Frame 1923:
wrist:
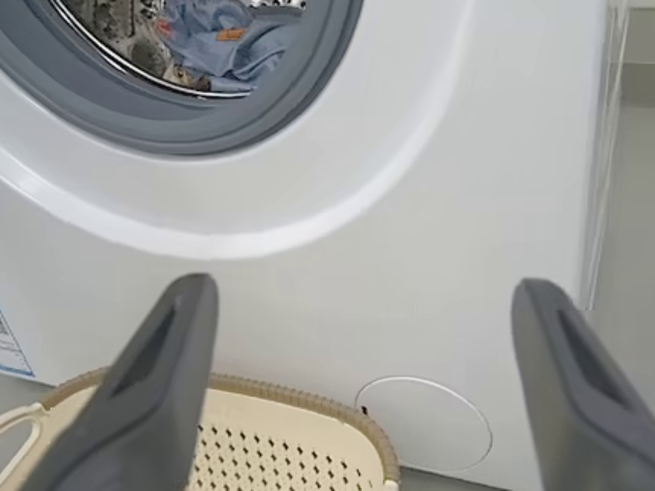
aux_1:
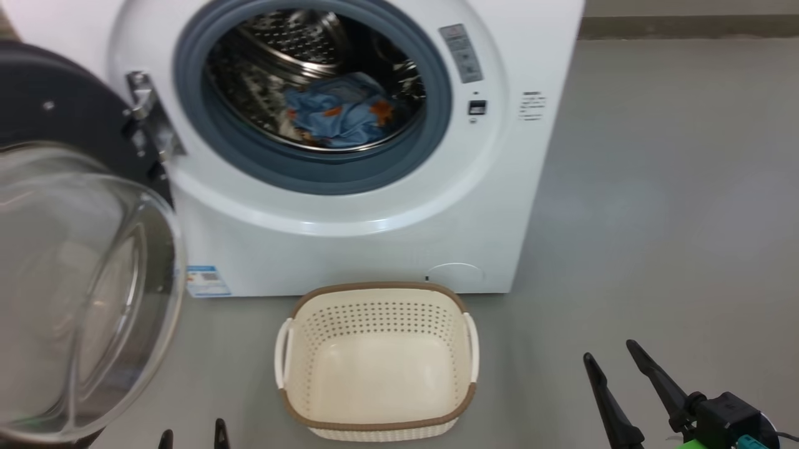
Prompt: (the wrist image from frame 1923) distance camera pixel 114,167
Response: Around 533 mm.

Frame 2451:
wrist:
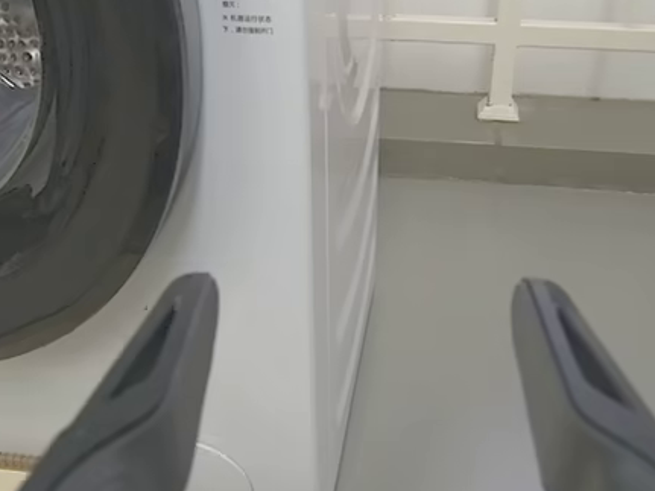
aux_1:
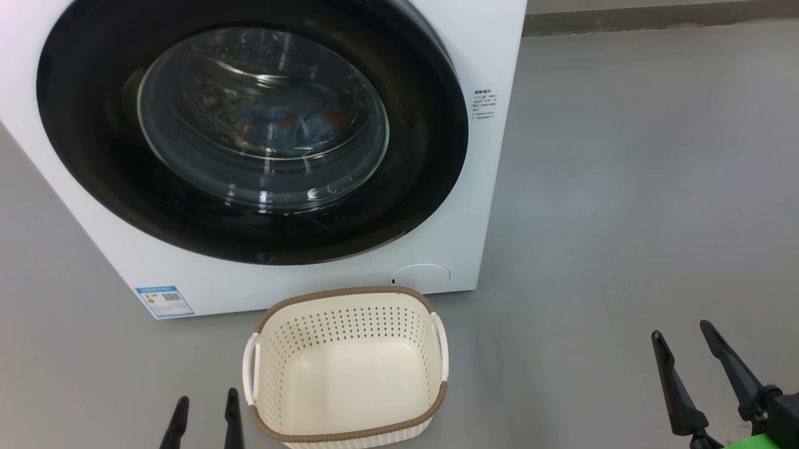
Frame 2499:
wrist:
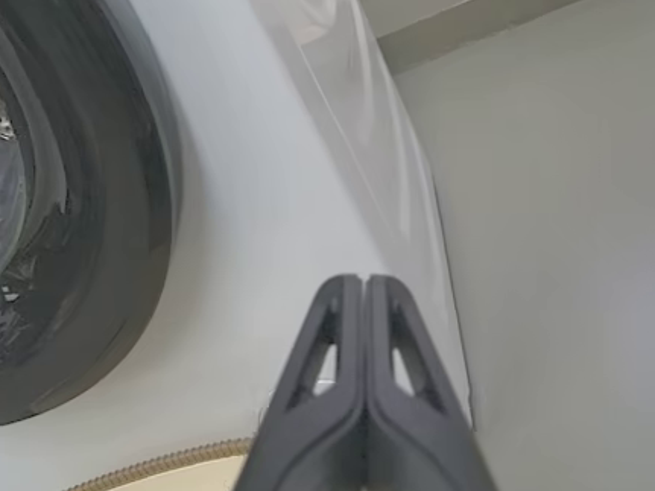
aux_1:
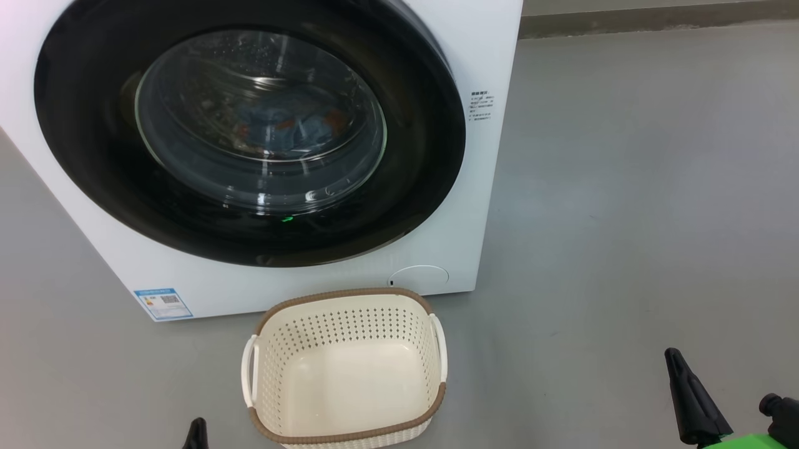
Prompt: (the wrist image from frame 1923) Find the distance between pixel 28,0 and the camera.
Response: 522 mm or so.

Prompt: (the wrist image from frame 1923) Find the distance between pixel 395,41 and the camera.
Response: Somewhere near 399 mm.

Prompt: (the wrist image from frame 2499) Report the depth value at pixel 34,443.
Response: The camera is 607 mm from pixel 34,443.

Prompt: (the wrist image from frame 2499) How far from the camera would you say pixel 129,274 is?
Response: It's 437 mm away.

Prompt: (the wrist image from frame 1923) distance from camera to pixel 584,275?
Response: 434 mm.

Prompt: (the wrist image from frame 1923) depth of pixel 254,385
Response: Maybe 525 mm.

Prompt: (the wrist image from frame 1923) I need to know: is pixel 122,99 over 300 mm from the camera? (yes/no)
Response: Yes

